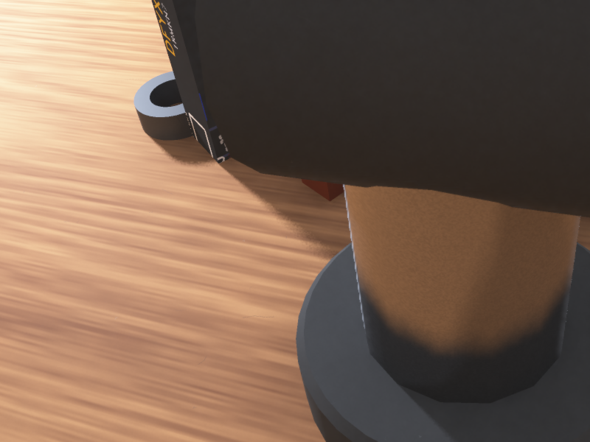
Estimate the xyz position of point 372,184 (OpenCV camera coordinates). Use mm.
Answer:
(23, -11, 237)

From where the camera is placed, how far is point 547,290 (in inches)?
10.45

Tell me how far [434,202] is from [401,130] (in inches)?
1.48

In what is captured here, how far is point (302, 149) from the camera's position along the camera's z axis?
0.220 m

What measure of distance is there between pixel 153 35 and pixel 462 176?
18.00 inches

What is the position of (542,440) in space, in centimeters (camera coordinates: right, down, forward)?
(9.0, 8.0, 28.5)

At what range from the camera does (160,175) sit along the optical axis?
1.597 ft

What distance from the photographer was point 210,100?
0.216 meters

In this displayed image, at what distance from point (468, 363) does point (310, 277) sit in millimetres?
137

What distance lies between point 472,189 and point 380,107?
37 mm

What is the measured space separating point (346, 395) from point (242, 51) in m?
0.160

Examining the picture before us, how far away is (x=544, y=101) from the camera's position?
180 millimetres

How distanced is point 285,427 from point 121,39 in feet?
1.263

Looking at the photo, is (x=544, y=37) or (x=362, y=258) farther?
(x=362, y=258)

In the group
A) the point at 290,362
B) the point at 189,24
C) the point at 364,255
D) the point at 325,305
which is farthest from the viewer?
the point at 189,24

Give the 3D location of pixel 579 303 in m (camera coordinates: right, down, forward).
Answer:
(0.118, 0.035, 0.326)

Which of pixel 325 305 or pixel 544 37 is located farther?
pixel 325 305

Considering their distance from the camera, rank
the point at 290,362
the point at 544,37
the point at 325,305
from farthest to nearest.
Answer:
1. the point at 290,362
2. the point at 325,305
3. the point at 544,37

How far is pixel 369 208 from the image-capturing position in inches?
9.92

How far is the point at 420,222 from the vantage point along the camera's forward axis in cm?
23.9

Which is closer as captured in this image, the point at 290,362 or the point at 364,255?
the point at 364,255

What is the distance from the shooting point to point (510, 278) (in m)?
0.252

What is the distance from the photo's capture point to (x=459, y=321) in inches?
10.50
